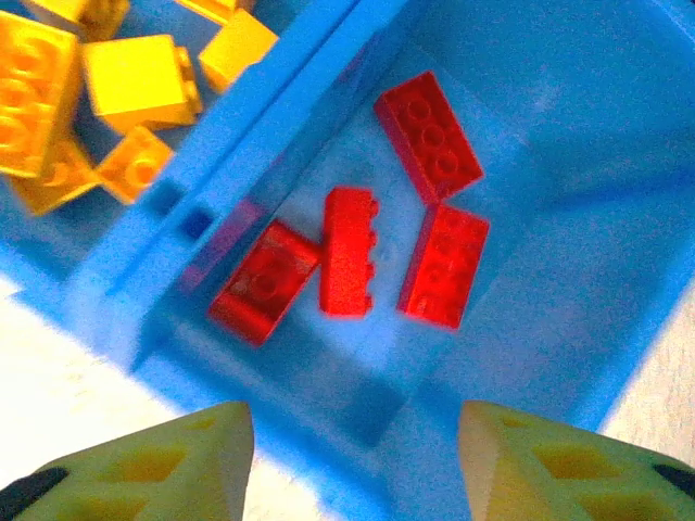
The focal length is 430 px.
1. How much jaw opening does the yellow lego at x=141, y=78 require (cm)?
About 4.5 centimeters, judging by the image.
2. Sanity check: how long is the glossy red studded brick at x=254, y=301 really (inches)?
Roughly 2.3 inches.
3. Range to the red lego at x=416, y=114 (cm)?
I'd estimate 22.9 centimeters.
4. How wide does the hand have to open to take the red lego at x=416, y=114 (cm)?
Best guess: 3.7 centimeters.
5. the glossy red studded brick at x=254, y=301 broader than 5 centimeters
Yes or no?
no
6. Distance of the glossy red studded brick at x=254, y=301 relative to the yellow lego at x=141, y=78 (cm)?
11.4 centimeters or so.
